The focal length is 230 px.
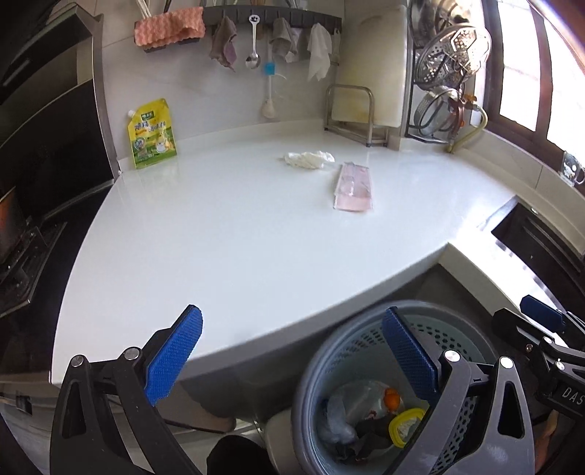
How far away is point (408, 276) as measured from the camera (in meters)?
0.229

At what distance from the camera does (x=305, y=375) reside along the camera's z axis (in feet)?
0.641

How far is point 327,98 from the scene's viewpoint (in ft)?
2.027

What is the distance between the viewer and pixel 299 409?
0.168 meters

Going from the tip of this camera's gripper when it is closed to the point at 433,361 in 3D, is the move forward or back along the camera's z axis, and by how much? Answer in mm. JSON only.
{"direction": "back", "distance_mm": 68}

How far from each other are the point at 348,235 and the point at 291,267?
82 mm

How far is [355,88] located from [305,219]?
481 mm

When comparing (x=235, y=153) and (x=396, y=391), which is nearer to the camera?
(x=396, y=391)

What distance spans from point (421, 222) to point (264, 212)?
0.216 m

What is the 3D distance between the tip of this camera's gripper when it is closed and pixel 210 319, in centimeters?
8.1

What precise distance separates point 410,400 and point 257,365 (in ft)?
1.118

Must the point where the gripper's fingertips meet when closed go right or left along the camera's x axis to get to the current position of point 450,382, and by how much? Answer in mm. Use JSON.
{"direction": "right", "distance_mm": 52}

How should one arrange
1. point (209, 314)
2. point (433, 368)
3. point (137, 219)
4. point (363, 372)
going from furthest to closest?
point (363, 372) > point (137, 219) > point (209, 314) > point (433, 368)

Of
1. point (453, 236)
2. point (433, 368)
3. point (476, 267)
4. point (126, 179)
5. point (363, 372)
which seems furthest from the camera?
point (126, 179)

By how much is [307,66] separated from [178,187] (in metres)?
0.548

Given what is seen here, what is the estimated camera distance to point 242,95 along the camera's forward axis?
0.530m

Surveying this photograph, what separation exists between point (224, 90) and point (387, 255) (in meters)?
0.598

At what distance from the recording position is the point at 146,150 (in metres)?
0.469

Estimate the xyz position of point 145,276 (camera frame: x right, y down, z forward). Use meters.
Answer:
(-0.157, 0.033, 0.200)

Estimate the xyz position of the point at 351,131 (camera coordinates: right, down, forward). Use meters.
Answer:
(0.178, -0.342, 0.598)

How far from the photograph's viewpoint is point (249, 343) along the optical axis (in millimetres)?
158

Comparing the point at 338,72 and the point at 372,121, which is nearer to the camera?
the point at 372,121

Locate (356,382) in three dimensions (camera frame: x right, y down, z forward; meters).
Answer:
(0.127, 0.272, 0.373)

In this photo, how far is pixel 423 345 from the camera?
0.073 m

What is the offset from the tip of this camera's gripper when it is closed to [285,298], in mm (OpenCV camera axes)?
(-6, 10, 55)

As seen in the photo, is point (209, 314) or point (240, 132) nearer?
point (209, 314)

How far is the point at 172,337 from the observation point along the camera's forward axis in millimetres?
78
